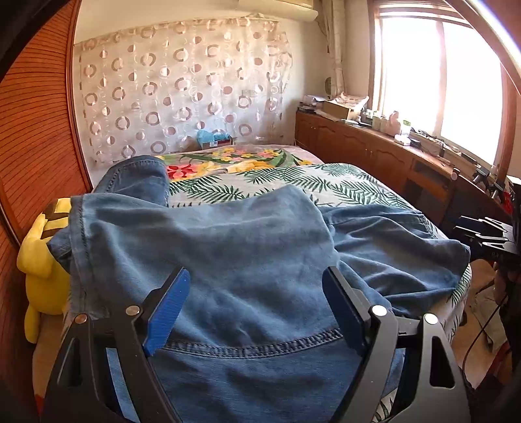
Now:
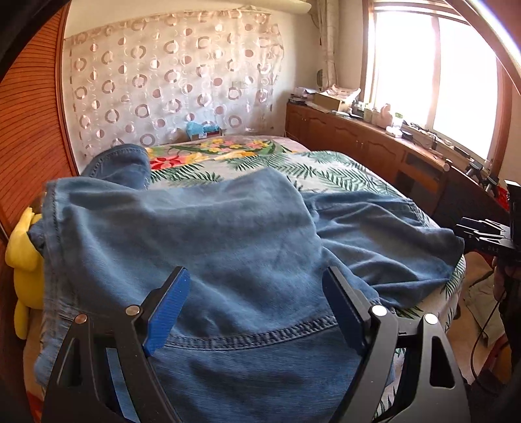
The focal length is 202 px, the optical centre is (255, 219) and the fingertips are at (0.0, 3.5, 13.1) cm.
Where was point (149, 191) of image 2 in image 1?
[179, 209]
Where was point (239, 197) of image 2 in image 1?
[265, 215]
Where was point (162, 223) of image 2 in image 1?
[195, 242]
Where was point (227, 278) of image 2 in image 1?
[255, 292]
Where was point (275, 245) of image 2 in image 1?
[298, 260]
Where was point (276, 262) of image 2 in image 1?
[300, 276]
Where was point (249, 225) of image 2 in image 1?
[275, 242]
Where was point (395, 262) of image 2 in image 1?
[405, 274]
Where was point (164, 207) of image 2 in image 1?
[196, 225]
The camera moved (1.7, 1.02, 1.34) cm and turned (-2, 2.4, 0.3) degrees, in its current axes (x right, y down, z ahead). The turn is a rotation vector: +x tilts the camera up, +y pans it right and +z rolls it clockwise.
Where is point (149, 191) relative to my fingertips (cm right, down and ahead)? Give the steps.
In image 1: (179, 209)
Lens distortion: too large to triangulate
Depth by eye ~ 16.4 cm
Right of the camera ~ -9.6 cm
Down from the camera ~ -2.5 cm
From the fingertips = (right, down, depth) - fingertips = (-9.6, -2.5, 16.4) - (0.0, 3.5, 13.1) = (-9.6, -6.0, 3.3) cm
Would the fingertips close on that exact spot? no
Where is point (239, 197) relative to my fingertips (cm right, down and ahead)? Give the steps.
In image 1: (265, 215)
Lens distortion: small
Corrected for the turn = (265, 215) rotated by (2, -2.4, -0.3) degrees = (256, 208)
Shift in x = 256 - 239 = 17 px
Pixels from centre = 256 - 255 = 1 px
Depth = (focal length * move right - pixels from centre * move ahead) / shift = (202 * 1.7 - 1 * 1.34) / 17 = (343.4 - 1.34) / 17 = 342.06 / 17 = 20.1 cm
Right of the camera = (x - centre x) * depth / focal length = (239 - 255) * 20.1 / 202 = -1.6 cm
Down from the camera = (y - centre y) * depth / focal length = (197 - 219) * 20.1 / 202 = -2.2 cm
From the fingertips = (right, down, depth) - fingertips = (-1.6, -2.2, 20.1) - (0.0, 3.5, 13.1) = (-1.6, -5.7, 7.0) cm
Would the fingertips close on that exact spot? no
